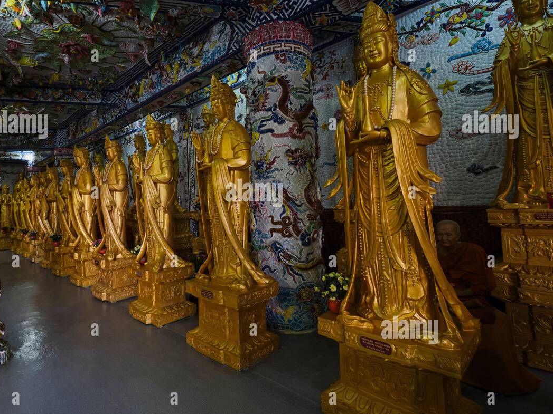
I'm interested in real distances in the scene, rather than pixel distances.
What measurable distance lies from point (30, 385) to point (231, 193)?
8.25 feet

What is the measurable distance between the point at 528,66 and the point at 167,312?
4686 mm

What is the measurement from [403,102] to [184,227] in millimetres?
4678

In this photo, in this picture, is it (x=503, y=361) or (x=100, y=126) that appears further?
(x=100, y=126)

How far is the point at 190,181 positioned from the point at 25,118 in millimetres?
8322

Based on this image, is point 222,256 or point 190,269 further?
point 190,269

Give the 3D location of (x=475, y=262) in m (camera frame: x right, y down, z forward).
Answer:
(1.64, 0.47, 2.79)

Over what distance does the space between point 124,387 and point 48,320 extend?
2.52 meters

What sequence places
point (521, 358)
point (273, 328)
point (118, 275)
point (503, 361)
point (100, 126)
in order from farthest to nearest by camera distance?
point (100, 126)
point (118, 275)
point (273, 328)
point (521, 358)
point (503, 361)

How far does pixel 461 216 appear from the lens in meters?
3.96

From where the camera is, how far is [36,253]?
936 centimetres

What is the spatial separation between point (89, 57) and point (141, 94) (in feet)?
3.87

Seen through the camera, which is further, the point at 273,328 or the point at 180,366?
the point at 273,328

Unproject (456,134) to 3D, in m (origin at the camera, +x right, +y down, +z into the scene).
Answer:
(2.12, -0.86, 4.01)

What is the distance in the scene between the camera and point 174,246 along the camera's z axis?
5.14 metres

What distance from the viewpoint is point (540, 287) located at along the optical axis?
2.98m

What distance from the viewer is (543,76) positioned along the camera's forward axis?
308cm

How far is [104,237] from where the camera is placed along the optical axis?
5846 millimetres

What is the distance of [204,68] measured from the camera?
5.41m

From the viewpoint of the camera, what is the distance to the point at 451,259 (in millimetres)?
2885

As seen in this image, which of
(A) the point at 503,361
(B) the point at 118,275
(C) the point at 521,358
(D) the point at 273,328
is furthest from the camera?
(B) the point at 118,275

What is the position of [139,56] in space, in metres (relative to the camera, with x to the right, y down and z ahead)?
(-2.82, -3.09, 6.50)

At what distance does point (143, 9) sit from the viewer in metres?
4.38
